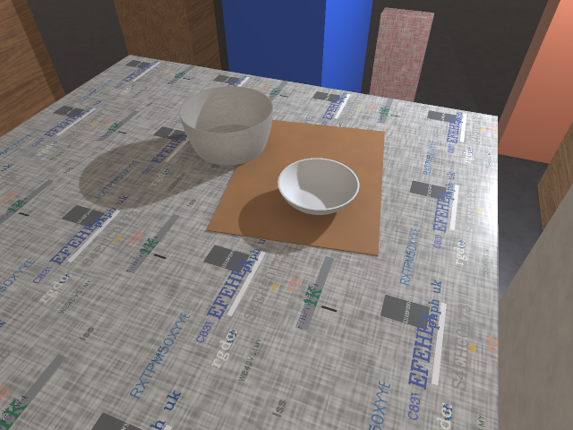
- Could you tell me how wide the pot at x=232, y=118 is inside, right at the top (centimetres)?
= 17.4
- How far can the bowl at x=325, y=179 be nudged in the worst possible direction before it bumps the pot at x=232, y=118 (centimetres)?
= 8.5
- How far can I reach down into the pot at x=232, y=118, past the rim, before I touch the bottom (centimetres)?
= 8.0
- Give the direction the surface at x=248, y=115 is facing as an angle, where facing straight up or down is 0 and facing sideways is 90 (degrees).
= 74
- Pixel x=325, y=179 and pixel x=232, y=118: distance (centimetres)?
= 27.5
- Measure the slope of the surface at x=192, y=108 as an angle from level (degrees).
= 82
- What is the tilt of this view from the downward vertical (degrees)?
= 46
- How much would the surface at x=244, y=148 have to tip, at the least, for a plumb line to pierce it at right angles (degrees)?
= 77
